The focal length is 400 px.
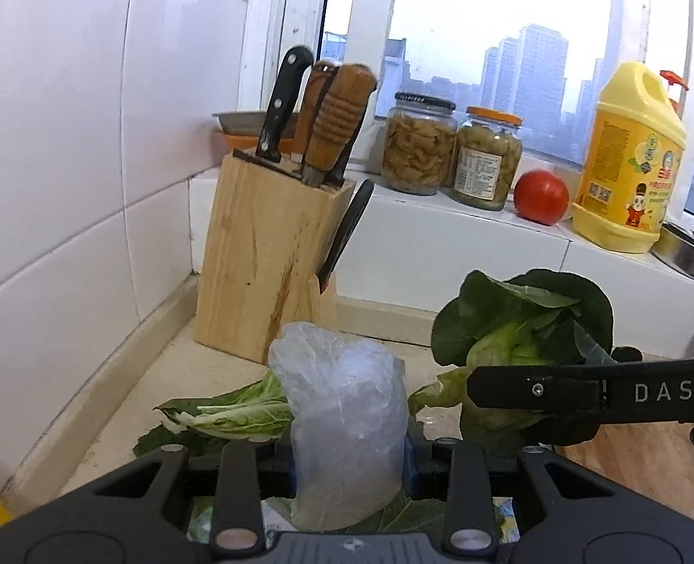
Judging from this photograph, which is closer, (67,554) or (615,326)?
(67,554)

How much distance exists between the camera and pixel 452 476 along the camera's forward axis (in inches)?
3.04

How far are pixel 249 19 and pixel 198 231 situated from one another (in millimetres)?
314

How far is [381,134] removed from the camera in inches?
19.56

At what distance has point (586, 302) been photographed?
169 millimetres

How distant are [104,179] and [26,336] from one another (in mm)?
146

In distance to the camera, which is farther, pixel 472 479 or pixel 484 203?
pixel 484 203

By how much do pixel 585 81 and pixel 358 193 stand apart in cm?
43.2

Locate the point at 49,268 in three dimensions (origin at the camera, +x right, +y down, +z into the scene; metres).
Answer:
(-0.225, -0.017, 0.241)

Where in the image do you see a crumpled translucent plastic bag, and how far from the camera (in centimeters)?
[344,412], 10.8 centimeters

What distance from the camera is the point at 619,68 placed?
12.97 inches

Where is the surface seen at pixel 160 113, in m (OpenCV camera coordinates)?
(-0.189, -0.177, 0.350)

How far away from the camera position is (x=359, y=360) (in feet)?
0.40

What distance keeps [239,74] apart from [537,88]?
0.42 metres

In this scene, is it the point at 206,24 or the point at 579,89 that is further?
the point at 579,89

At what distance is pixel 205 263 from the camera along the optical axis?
1.245 ft

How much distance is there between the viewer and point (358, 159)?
1.682ft

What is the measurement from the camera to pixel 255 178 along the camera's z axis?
32.9 cm
